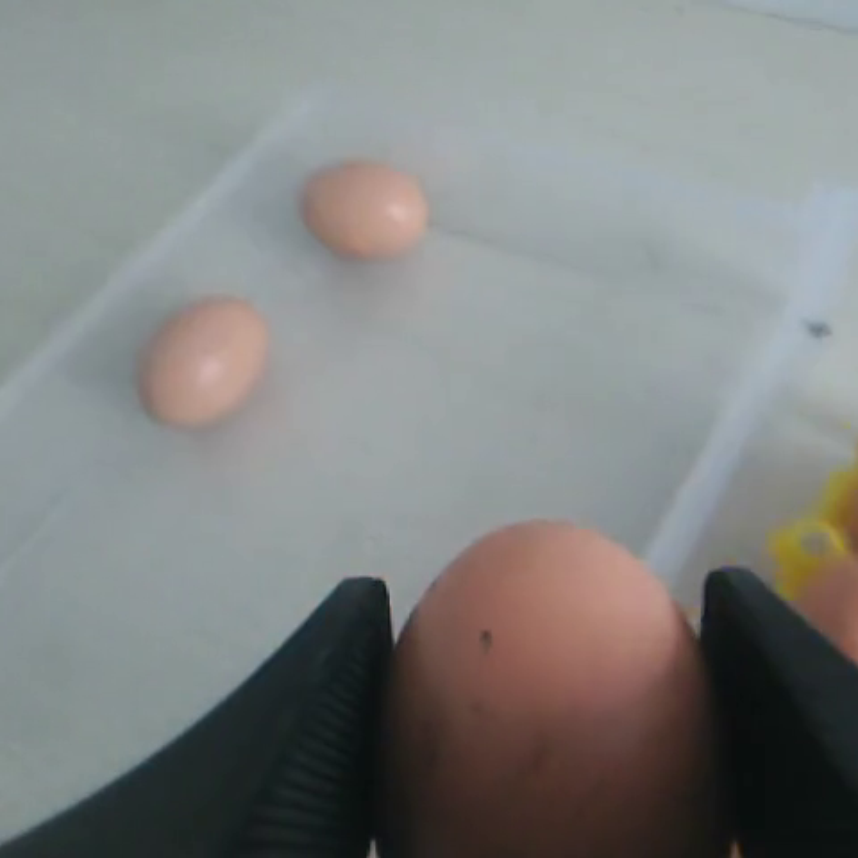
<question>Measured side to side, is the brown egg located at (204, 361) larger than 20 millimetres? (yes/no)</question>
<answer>Yes.</answer>
